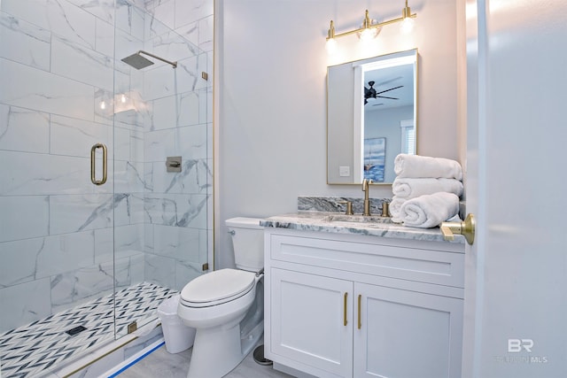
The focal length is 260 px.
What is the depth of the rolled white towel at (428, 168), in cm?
127.9
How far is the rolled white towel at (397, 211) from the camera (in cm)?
132.1
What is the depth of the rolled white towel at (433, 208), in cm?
112.3
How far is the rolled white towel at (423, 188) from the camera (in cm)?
127.8
